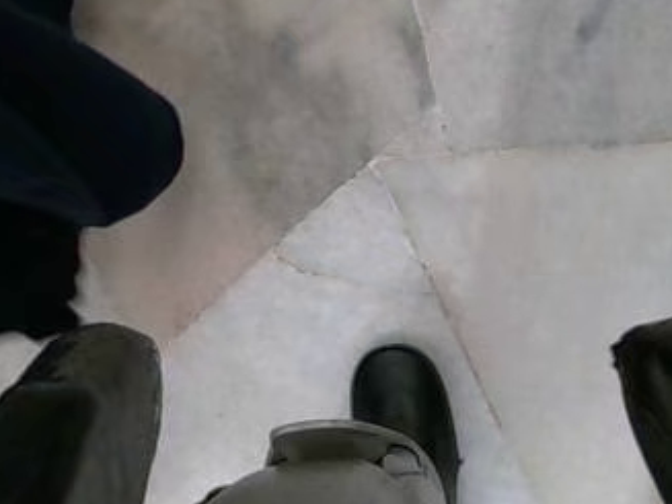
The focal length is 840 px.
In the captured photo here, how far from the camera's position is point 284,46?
2.049ft

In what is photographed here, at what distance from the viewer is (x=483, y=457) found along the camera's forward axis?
24.18 inches

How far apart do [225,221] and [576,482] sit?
322 mm

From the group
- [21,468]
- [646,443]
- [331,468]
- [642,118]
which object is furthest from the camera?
[642,118]

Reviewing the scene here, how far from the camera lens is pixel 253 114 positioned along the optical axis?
2.063ft

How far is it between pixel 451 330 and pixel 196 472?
0.749ft

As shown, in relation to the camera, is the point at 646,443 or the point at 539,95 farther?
the point at 539,95

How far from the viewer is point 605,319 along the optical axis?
1.976 ft

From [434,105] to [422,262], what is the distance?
0.114 m

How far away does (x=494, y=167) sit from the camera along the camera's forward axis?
0.608m

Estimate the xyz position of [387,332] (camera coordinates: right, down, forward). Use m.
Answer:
(0.038, 0.059, 0.621)

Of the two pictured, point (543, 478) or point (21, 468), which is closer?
point (21, 468)

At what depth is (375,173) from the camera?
0.618 m

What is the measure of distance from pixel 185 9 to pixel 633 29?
328mm

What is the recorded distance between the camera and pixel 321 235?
2.049 ft

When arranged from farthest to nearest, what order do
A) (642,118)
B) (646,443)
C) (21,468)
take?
(642,118) → (646,443) → (21,468)

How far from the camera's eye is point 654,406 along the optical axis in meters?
0.096

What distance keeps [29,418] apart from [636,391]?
6.9 centimetres

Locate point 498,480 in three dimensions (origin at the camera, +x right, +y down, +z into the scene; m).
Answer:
(0.118, 0.167, 0.613)

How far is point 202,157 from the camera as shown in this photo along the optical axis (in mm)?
635

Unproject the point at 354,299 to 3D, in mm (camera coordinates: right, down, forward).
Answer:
(13, 35, 623)

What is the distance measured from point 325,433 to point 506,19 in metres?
0.416

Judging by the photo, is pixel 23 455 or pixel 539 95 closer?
pixel 23 455
